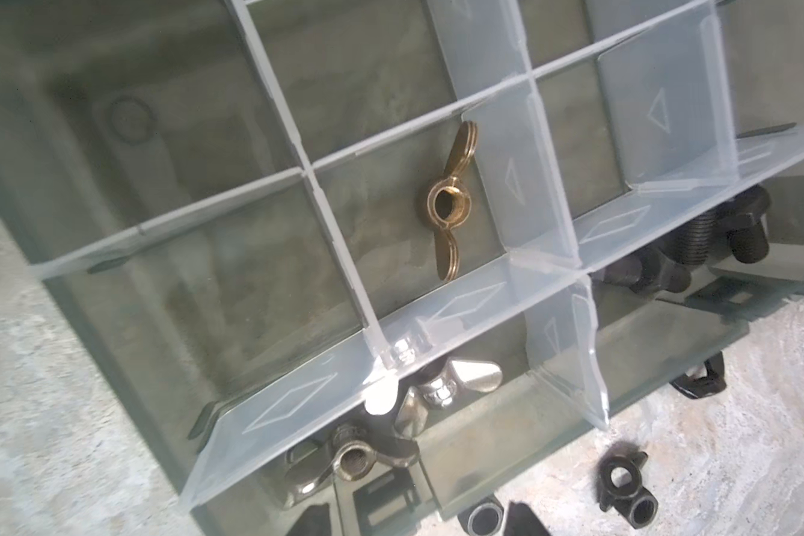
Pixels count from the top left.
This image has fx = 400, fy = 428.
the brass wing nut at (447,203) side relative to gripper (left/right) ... right
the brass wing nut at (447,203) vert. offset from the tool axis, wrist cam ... 41 mm up
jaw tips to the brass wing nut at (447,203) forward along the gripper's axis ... 114 mm
